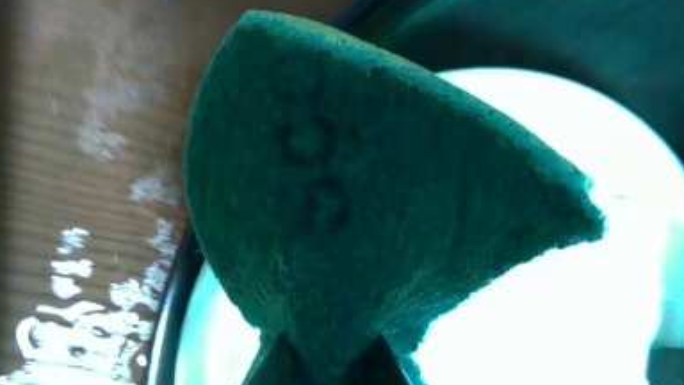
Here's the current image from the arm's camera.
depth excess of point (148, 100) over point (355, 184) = 3.5 inches
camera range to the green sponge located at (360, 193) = 3.2 inches
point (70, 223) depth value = 6.7 inches
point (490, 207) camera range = 3.3 inches
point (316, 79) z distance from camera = 3.2 inches
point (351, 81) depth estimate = 3.2 inches
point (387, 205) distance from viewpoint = 3.3 inches
